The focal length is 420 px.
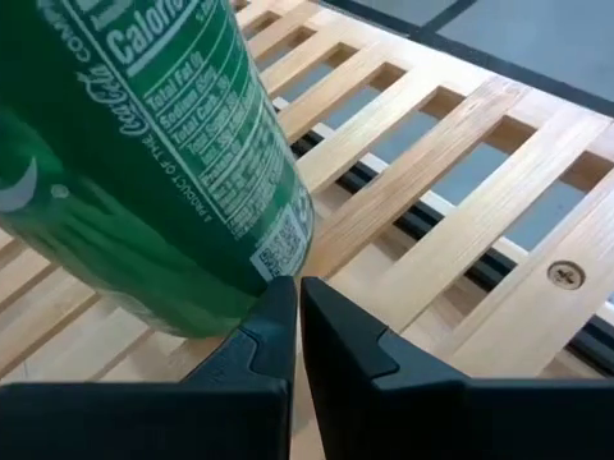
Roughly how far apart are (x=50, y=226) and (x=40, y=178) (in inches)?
0.50

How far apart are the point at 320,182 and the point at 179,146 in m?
0.078

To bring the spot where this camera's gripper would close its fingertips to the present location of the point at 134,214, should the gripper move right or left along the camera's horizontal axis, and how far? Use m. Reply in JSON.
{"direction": "left", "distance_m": 0.033}

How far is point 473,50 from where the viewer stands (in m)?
1.670

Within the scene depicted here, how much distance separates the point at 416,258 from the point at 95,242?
0.286ft

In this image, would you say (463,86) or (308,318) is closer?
(308,318)

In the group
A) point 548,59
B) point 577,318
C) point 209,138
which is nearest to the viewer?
point 209,138

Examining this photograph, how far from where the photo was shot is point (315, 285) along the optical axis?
3.89 inches

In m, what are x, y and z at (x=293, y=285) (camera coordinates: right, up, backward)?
(-0.003, -0.013, -0.099)

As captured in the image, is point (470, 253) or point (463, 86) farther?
point (463, 86)

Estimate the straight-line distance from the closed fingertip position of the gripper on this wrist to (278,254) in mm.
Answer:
13

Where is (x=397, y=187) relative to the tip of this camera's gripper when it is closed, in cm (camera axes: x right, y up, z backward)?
(3.0, 3.2, -3.1)

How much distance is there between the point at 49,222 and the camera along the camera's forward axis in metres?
0.074

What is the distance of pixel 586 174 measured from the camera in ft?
0.435

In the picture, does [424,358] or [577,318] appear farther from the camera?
[577,318]

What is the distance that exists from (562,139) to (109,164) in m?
0.134

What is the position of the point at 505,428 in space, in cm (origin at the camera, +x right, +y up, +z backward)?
(1.7, -1.7, -3.8)

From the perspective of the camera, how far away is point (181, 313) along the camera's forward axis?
0.357 feet

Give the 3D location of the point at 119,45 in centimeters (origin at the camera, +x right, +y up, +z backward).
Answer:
(-2.8, 2.8, -6.0)

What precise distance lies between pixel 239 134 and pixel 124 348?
8.3 centimetres

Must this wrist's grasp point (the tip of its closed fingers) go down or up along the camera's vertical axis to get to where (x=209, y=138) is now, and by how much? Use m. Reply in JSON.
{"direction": "up", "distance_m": 0.035}

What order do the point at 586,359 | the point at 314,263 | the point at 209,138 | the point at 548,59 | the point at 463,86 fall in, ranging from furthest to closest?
the point at 548,59 → the point at 586,359 → the point at 463,86 → the point at 314,263 → the point at 209,138

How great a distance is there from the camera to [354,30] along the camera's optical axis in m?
0.191

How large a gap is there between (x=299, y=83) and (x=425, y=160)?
7.7 centimetres

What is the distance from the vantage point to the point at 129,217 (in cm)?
7.9

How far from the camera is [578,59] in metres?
1.539

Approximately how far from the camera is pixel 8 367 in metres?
0.133
